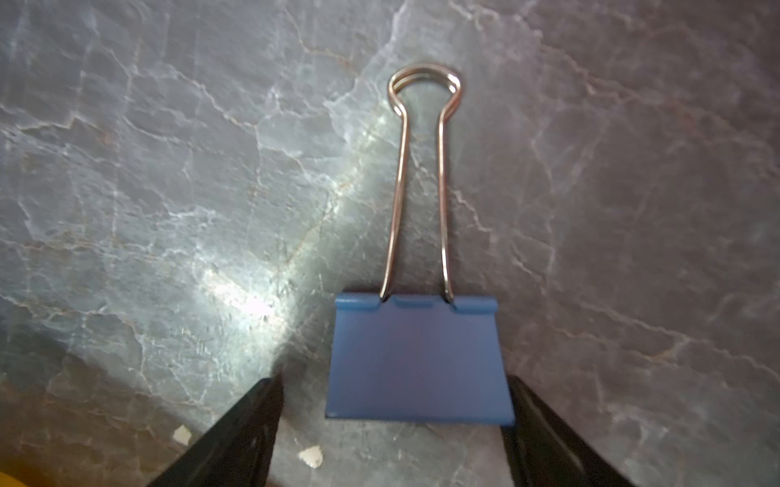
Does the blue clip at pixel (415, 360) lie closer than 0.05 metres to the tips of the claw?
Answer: yes
